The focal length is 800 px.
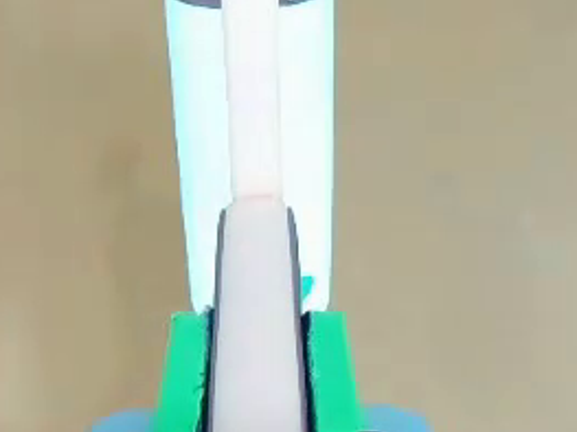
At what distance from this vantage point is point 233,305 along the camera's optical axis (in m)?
0.14

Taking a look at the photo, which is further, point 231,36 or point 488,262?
point 488,262

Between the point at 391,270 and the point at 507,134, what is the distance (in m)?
0.11

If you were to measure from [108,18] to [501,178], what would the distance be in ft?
0.82

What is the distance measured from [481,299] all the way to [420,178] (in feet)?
0.32

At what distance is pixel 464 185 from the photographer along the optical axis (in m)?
0.47

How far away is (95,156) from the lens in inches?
16.47

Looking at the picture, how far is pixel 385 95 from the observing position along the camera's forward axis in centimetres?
44.0

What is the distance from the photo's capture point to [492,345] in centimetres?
51.7

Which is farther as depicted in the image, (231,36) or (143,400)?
(143,400)

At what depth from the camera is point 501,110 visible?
1.503 ft

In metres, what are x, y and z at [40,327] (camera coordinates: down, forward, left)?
(0.067, 0.447, 0.143)

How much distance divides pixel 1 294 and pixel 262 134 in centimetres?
32.6

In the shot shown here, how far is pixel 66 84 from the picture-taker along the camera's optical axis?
401mm

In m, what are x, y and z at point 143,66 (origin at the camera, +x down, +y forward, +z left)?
(-0.078, 0.407, 0.076)

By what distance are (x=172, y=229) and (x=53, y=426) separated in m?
0.15

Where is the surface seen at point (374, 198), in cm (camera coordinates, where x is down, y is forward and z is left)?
(-1.0, 46.1, -5.0)

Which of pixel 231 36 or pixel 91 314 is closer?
pixel 231 36

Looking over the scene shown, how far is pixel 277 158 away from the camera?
0.522 ft

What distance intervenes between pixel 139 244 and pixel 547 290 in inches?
10.51

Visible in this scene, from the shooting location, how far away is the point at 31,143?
0.41m
